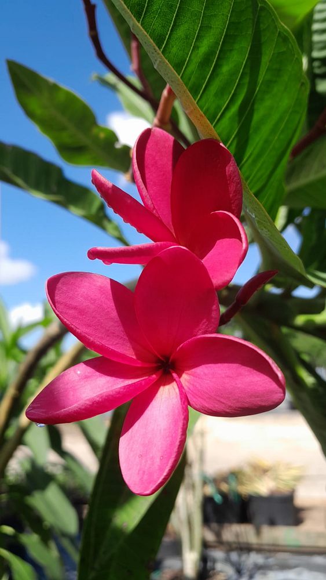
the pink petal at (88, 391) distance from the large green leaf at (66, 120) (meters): 0.25
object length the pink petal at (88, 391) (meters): 0.05
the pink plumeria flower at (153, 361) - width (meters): 0.08
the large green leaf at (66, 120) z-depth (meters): 0.45
